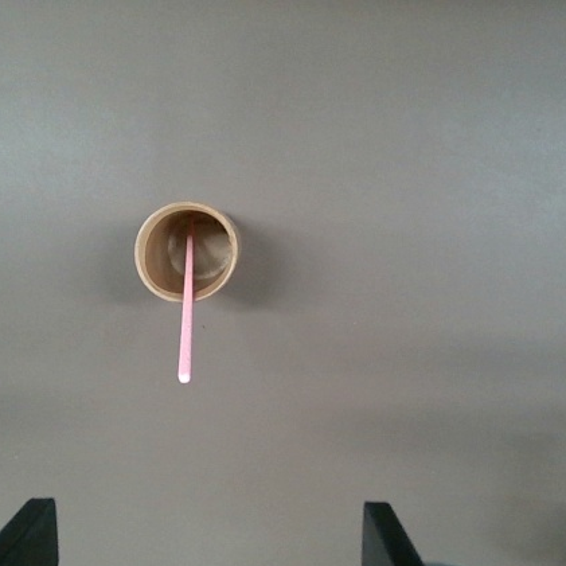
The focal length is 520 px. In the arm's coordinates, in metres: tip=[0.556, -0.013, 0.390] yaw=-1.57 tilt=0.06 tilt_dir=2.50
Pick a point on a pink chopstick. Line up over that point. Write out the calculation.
Pink chopstick: at (184, 366)
Going straight down, the gripper lands at: (248, 320)
Error right in the image ≈ -0.037 m
Error up in the image ≈ 0.002 m
Image right, in the arm's axes = (cos(yaw), sin(yaw)) = (cos(-1.57), sin(-1.57)) = (0.001, -1.000)
Image up, in the arm's axes = (-sin(yaw), cos(yaw)) = (1.000, 0.001)
Move = error right × image right + error up × image up = -0.037 × (0.001, -1.000) + 0.002 × (1.000, 0.001) = (0.002, 0.037) m
New position = tip + move = (0.556, -0.013) + (0.002, 0.037) = (0.558, 0.024) m
Length of the move = √(0.002² + 0.037²) = 0.037 m
Lined up before moving (within 0.02 m)? 0.037 ≥ 0.02, so no
